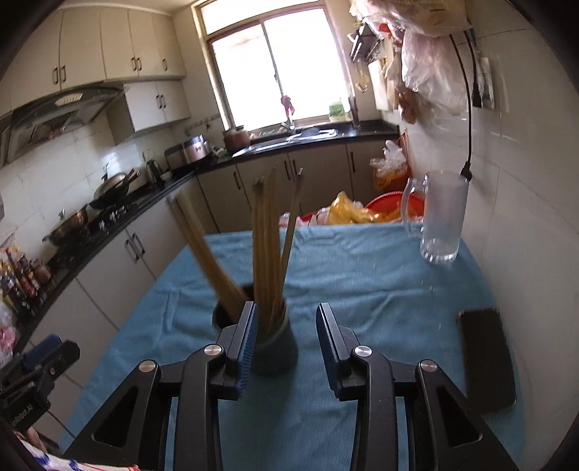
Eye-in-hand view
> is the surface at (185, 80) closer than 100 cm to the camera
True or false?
False.
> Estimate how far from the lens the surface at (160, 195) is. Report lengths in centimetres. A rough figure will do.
I'd estimate 119 cm.
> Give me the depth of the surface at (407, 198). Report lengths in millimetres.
342 mm.
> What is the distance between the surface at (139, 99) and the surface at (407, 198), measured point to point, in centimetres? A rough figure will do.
approx 185 cm
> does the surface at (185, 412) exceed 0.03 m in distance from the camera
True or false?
True.
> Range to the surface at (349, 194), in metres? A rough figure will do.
1.38 m, roughly.
